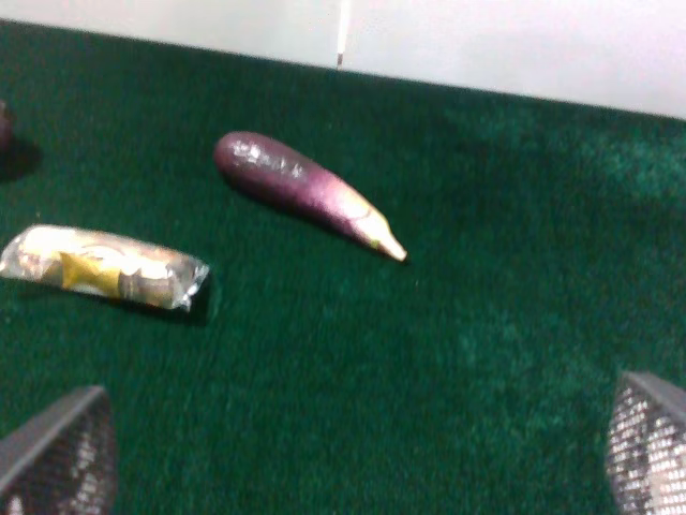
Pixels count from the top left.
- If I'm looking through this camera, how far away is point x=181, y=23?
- 64.9 cm
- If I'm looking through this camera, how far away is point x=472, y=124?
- 62.4 cm
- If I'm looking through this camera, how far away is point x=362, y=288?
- 47.8 cm
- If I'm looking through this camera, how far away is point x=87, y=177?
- 52.1 cm
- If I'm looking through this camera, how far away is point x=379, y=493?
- 38.0 cm
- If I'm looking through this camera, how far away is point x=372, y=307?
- 46.7 cm
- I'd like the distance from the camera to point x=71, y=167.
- 52.6 cm
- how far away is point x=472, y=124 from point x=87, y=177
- 34.7 cm
